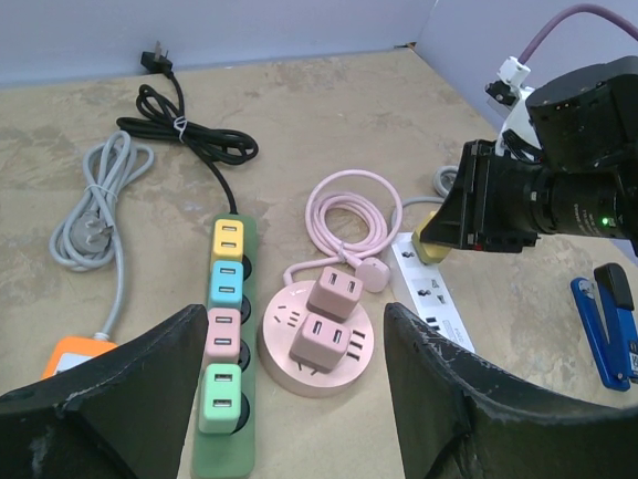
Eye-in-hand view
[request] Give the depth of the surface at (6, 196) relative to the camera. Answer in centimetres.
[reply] about 42.5 centimetres
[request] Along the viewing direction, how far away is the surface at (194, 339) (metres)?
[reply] about 0.131 metres
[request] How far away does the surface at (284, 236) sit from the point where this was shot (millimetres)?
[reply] about 494 millimetres
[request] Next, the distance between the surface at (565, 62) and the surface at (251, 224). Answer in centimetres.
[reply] about 58.3 centimetres
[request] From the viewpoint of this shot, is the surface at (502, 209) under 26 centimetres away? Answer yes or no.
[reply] no
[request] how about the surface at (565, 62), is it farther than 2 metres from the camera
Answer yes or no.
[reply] no
